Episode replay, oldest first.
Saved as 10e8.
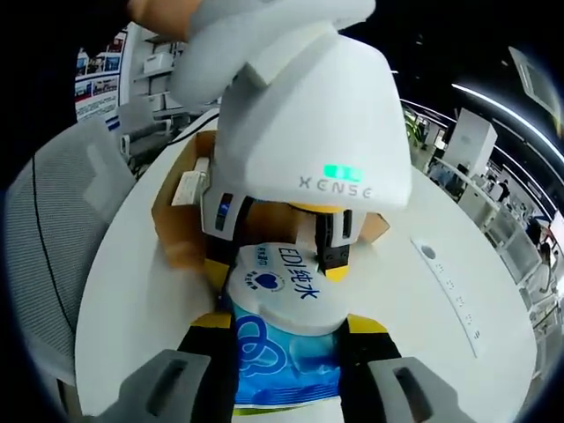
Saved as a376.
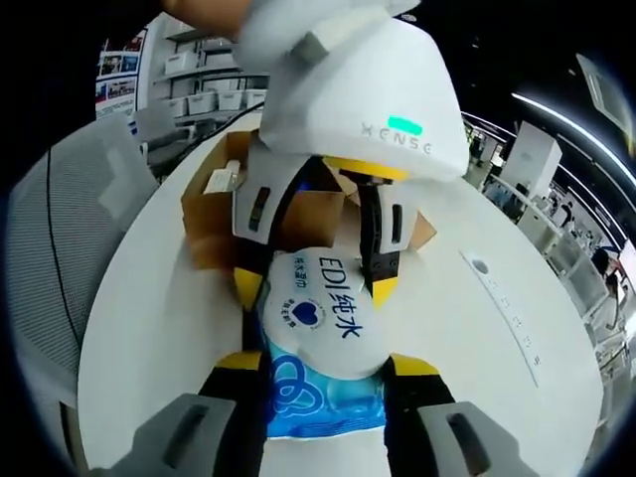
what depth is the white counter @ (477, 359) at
I'd say 18.0 cm.
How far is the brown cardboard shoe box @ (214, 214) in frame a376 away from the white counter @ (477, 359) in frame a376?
About 32.1 cm.
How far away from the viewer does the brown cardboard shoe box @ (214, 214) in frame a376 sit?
16.7 cm from the camera.
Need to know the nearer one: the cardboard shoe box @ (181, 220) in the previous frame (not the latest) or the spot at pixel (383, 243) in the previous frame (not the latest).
The cardboard shoe box @ (181, 220) in the previous frame (not the latest) is closest.
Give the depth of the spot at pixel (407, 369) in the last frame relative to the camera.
Looks like 8.4 cm.
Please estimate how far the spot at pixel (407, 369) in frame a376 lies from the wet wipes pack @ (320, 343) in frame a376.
Around 4.5 cm, point to point.
